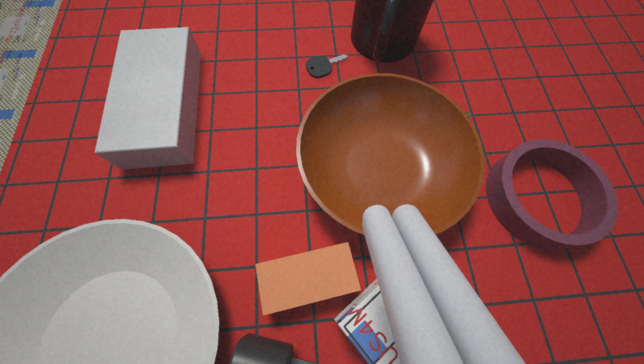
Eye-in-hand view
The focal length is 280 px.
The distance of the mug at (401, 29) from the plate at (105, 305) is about 33.9 centimetres.
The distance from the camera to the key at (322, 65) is 29.5 centimetres.
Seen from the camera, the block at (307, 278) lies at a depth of 19.8 centimetres.
